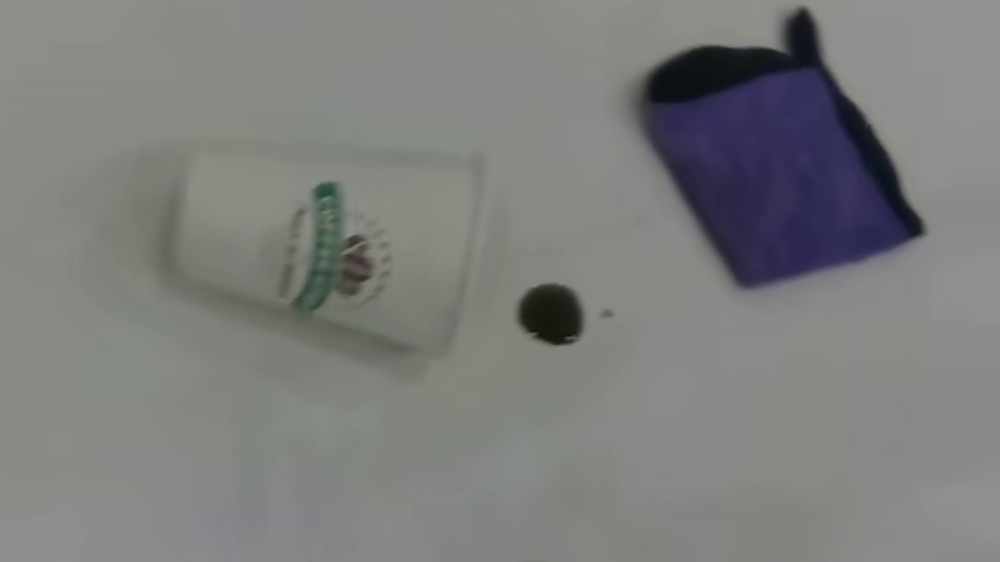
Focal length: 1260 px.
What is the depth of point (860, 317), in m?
0.631
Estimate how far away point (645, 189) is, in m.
0.629
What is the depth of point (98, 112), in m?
0.571
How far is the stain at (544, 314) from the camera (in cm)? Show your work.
True size ≈ 3.1 cm
Edge pixels: (519, 314), (583, 314)
Apparent size = 583 − 519 = 64 px
Distance from the camera = focal length × true size / apparent size = 1260 × 3.1 / 64 = 61.0 cm
